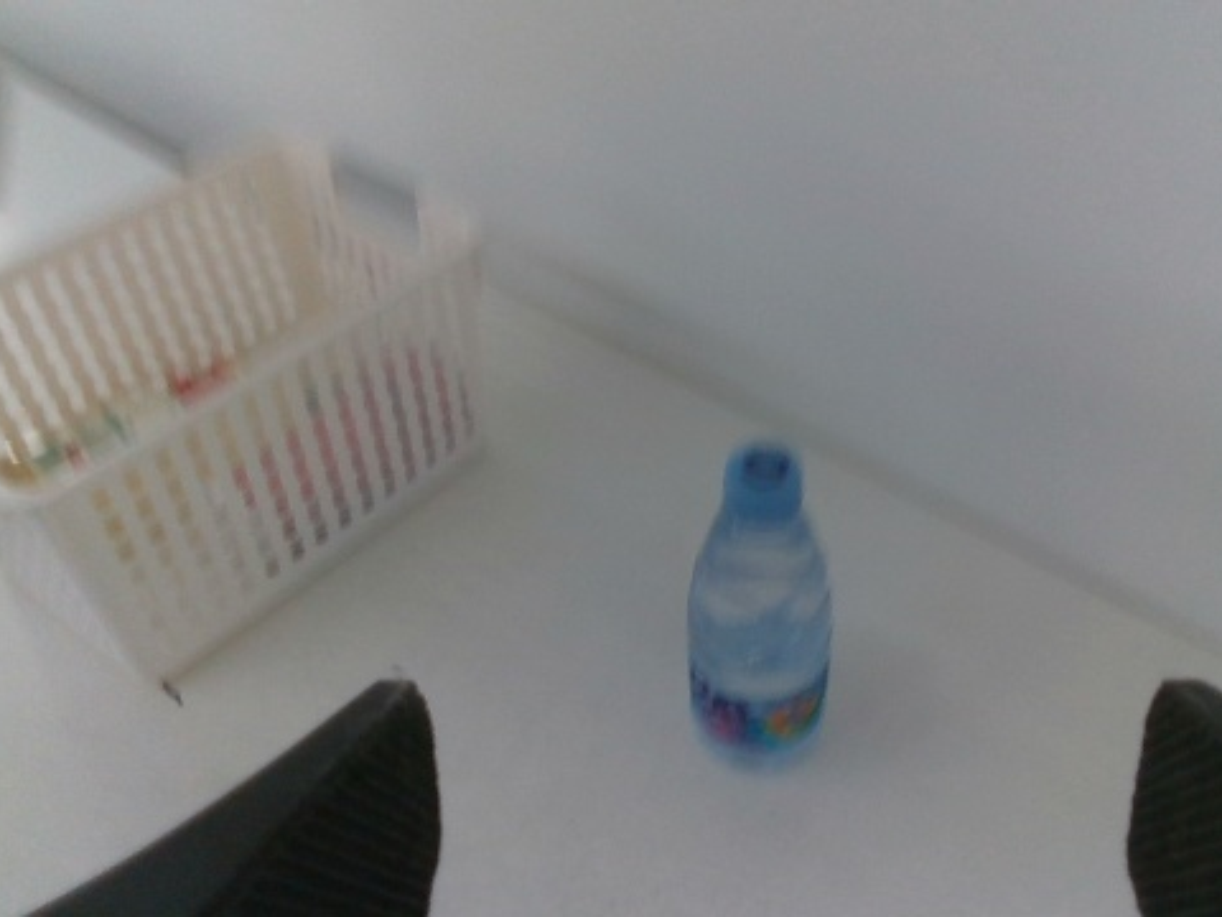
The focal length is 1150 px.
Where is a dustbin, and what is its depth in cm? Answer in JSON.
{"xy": [215, 436], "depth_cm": 52.2}
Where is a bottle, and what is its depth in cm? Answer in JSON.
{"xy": [759, 612], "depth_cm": 47.2}
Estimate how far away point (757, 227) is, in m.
0.655
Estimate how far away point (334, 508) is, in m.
0.617
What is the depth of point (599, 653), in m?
0.594
